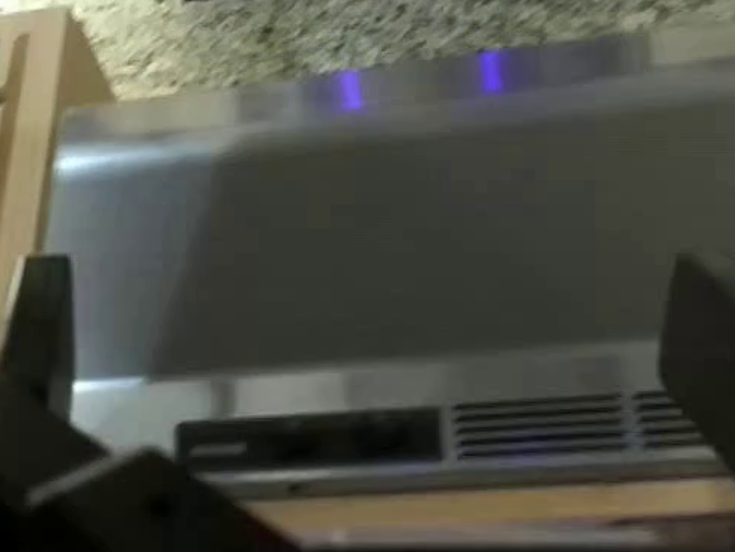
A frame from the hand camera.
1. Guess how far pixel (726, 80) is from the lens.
Roughly 535 millimeters.
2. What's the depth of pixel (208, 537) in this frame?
Roughly 89 millimeters.
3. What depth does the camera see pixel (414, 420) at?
Roughly 619 millimeters.
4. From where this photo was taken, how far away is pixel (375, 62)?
Roughly 1129 millimeters.
